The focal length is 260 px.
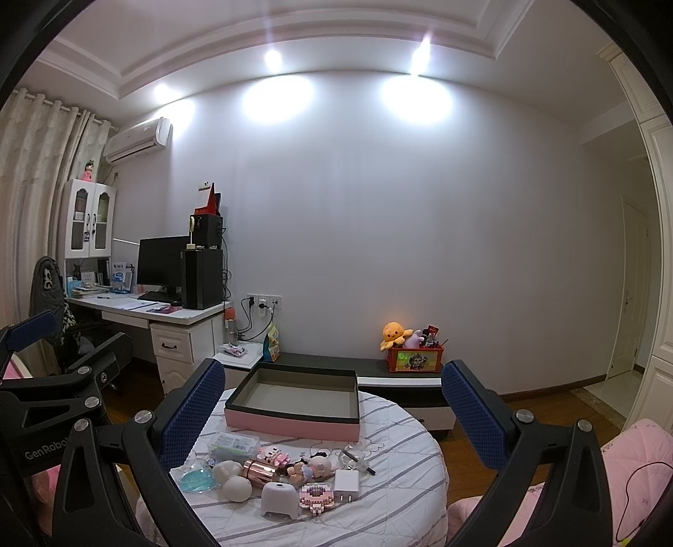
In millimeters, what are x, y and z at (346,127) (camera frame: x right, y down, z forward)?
(104, -1095, 1527)

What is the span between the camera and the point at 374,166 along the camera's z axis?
1.538 metres

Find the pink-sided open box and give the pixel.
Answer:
(294, 420)

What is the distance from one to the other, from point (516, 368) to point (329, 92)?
251.8 cm

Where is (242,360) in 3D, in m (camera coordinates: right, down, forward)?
(-0.515, 0.420, 1.418)

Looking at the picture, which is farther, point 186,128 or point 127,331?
point 127,331

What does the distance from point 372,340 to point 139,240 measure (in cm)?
204.5

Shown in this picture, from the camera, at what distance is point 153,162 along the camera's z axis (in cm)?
167.3

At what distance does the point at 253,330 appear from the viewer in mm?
1691

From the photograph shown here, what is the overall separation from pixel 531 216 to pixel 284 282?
6.167 feet

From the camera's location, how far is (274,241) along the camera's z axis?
1.632m

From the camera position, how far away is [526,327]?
1.537 m

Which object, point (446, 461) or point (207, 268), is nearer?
point (446, 461)

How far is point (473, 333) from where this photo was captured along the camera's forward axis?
5.183 feet

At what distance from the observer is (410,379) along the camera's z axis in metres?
1.336

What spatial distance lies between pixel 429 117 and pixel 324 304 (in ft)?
5.021

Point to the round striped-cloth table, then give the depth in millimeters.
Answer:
[403,496], 291 millimeters

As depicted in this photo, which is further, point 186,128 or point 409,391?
point 186,128

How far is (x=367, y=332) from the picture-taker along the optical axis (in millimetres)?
1638
